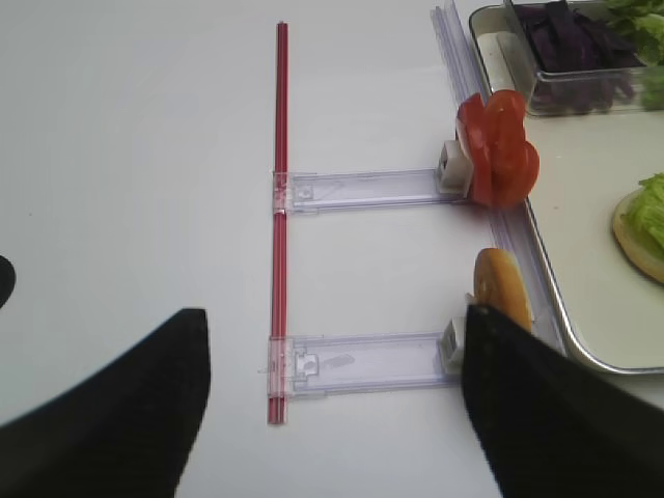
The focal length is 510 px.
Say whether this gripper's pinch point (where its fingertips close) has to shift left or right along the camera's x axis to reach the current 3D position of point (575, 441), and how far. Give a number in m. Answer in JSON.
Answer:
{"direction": "right", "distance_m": 0.031}

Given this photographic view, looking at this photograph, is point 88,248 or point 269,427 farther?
point 88,248

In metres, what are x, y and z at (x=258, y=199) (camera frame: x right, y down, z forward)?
(-0.060, -0.020, 0.408)

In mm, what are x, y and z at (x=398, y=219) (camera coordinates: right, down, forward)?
(51, -4, 395)

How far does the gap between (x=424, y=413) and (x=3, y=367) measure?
27.6 cm

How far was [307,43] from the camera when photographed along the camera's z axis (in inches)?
20.26

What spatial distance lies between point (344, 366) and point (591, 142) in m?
0.28

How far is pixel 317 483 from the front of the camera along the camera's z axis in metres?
0.29

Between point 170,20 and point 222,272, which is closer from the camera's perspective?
point 222,272

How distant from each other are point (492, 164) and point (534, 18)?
193 millimetres

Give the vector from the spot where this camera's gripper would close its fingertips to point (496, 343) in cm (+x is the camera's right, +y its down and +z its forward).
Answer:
(3.0, -0.5, -2.4)

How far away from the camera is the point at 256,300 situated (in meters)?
0.36

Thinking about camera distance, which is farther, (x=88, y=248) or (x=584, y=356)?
(x=88, y=248)

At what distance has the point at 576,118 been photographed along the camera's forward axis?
1.469 ft

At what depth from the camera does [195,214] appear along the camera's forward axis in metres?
0.40

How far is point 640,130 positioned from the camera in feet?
1.44

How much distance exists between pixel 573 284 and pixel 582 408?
1.037 ft

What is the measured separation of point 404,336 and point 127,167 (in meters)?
0.27

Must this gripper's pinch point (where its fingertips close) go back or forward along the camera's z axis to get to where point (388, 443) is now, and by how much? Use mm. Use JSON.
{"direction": "forward", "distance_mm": 185}

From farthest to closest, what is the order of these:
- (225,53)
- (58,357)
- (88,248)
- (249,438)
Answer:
(225,53), (88,248), (58,357), (249,438)

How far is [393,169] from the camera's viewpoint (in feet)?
1.38

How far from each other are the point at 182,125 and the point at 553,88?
12.63 inches

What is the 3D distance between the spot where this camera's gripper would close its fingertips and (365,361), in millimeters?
222

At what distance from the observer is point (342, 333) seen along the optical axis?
0.34 m

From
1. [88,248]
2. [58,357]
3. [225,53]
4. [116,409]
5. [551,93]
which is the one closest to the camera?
[116,409]

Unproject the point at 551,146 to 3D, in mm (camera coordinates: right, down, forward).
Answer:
(183, -65, 430)

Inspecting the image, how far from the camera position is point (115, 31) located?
20.96 inches
